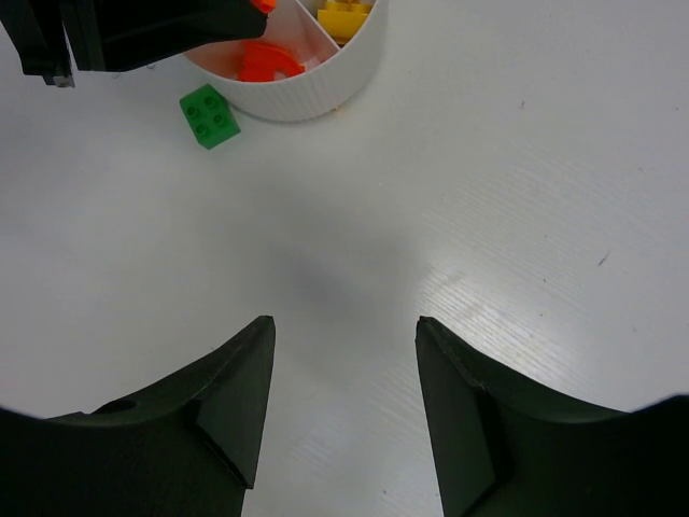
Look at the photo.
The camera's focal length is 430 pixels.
Input: From the white table near x=517, y=215, how far is the green plastic four-stud brick near x=210, y=117?
a: 251 mm
b: 532 mm
c: 56 mm
d: 118 mm
Output: a
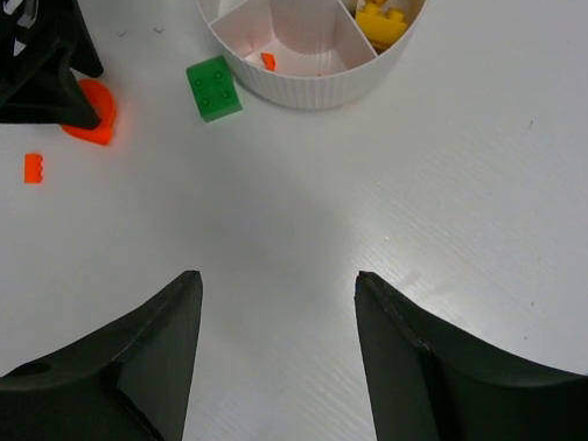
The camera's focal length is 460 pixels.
Input: From the spot at x=445, y=208, how far is the round white dish near x=315, y=95?
a: 260 mm
b: 135 mm
Output: b
